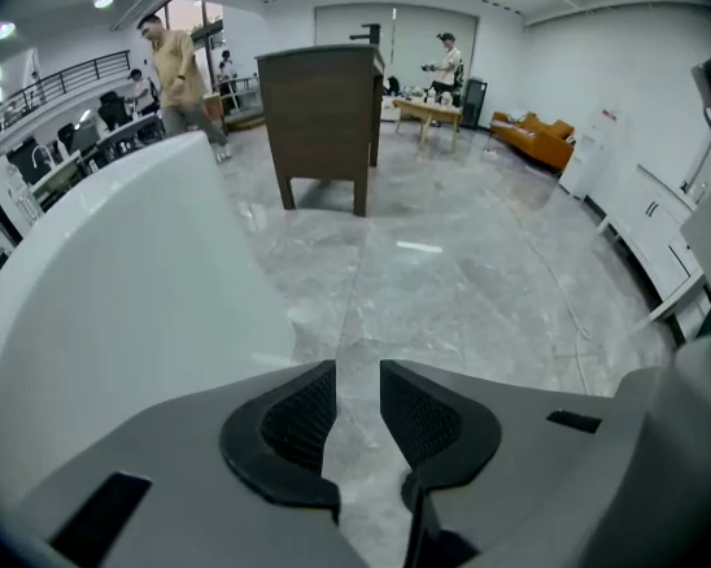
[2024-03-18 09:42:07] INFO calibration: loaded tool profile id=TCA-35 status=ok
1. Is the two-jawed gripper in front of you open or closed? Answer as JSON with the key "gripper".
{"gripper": "open"}
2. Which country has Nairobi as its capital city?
Nairobi is the capital of Kenya.
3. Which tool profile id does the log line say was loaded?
TCA-35
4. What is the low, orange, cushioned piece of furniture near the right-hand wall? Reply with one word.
Sofa
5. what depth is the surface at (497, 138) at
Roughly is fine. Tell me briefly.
293 cm.
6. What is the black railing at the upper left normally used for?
Keeping people from falling
